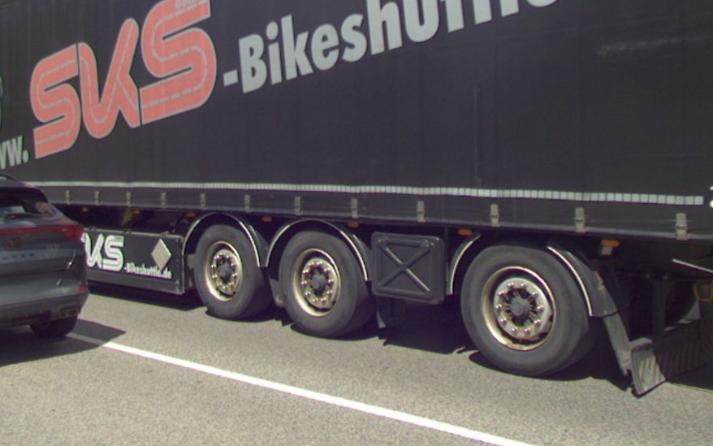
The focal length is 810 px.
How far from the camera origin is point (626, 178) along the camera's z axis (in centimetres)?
544

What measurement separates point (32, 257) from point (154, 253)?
9.40 feet

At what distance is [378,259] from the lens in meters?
6.78

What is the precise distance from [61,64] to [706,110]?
7.66 m

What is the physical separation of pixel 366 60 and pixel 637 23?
227 cm

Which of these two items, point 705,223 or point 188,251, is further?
point 188,251

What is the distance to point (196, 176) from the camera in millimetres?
8211

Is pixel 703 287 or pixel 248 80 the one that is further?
pixel 248 80

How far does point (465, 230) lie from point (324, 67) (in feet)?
6.19

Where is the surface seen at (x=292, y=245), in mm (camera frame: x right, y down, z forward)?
(-629, 211, 7824)

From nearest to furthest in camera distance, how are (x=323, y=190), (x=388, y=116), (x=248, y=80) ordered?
1. (x=388, y=116)
2. (x=323, y=190)
3. (x=248, y=80)

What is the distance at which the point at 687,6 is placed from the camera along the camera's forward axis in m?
5.08

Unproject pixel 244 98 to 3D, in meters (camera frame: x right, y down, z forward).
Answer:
(-1.08, -1.16, 7.68)

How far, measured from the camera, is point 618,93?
539cm

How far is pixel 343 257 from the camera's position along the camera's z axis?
707cm

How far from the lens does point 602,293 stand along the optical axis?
18.5ft

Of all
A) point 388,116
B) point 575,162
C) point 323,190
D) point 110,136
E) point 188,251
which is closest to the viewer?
point 575,162

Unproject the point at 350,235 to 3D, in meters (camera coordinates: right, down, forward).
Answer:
(-0.07, 0.11, 6.99)

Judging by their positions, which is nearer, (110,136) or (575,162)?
(575,162)

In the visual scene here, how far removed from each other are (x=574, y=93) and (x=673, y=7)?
80 centimetres

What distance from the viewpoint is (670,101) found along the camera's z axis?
17.0ft

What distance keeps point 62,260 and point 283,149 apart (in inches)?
92.0

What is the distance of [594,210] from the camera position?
5.60m
